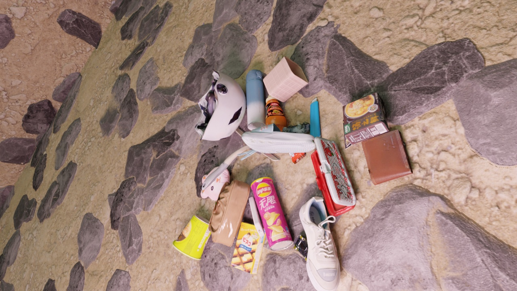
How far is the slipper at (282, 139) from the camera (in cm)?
110.9
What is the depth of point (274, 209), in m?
1.057
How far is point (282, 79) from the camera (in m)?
1.161
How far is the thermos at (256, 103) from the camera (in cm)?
128.6
